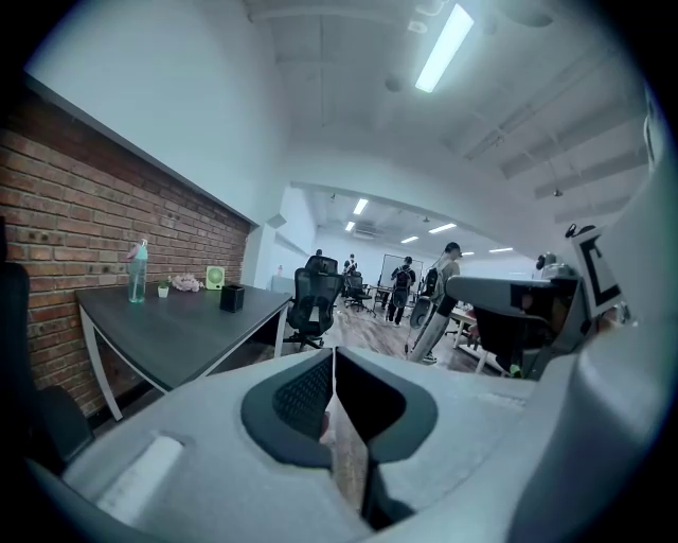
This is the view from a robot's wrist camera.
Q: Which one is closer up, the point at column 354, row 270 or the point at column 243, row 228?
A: the point at column 243, row 228
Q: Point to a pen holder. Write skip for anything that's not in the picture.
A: column 232, row 299
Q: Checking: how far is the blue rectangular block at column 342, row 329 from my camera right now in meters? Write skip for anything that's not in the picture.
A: skip
